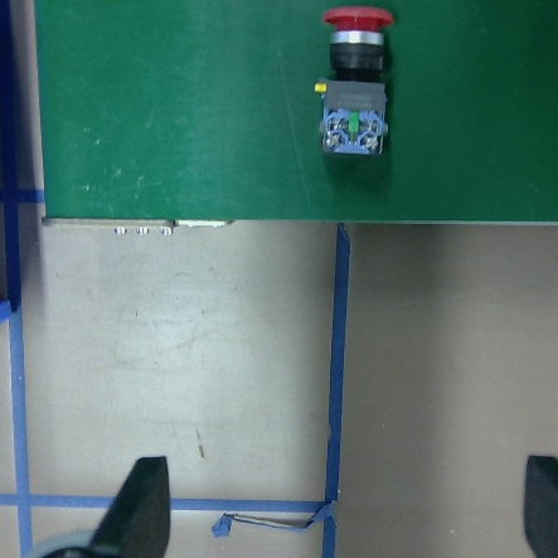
* **the red-capped button depth along approach from the jaw tips:** 7 inches
* **vertical error from the gripper's centerline to the red-capped button, wrist view:** Up: 7 inches
